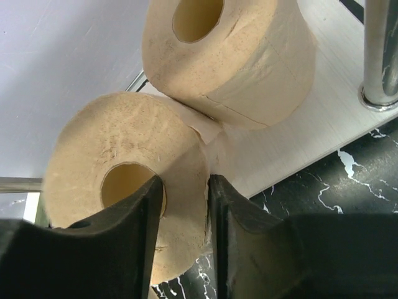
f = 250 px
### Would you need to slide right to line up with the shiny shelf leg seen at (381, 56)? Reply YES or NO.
YES

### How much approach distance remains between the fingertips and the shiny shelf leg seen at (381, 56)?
1.2 inches

